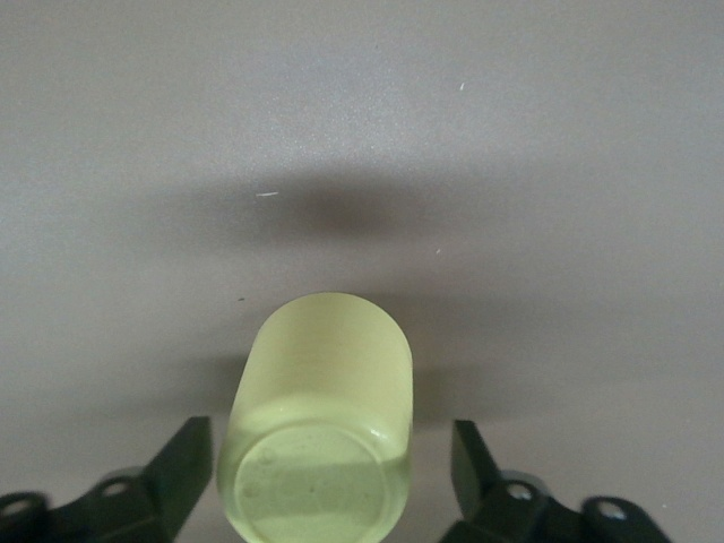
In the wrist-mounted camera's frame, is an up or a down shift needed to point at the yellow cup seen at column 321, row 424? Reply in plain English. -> Judging by the wrist camera, the tool tip reaches alignment with the yellow cup seen at column 321, row 424 by moving up.
